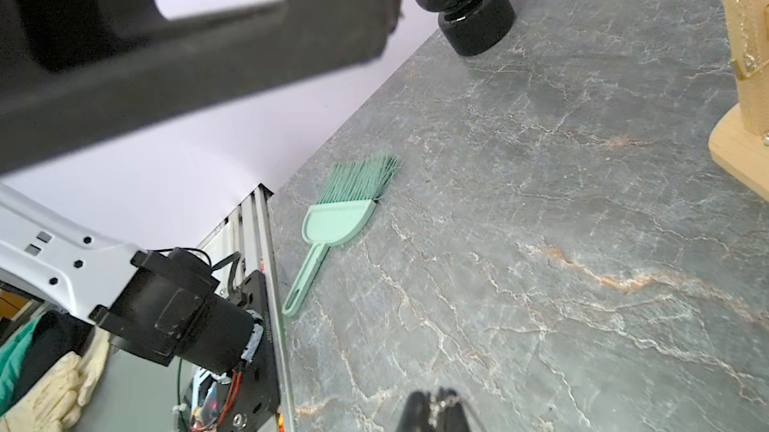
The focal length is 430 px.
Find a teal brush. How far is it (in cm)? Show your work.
Pixel: (337, 219)
Edge pixels: (284, 306), (372, 158)
Size in pixels = √((372 − 284)² + (306 − 158)²) = 172 px
Actual size ≈ 18.7 cm
Depth = focal length × actual size ÷ size in pixels = 430 × 18.7 ÷ 172 = 46.8 cm
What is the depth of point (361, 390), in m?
0.340
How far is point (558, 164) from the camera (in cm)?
36.0
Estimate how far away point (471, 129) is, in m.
0.461
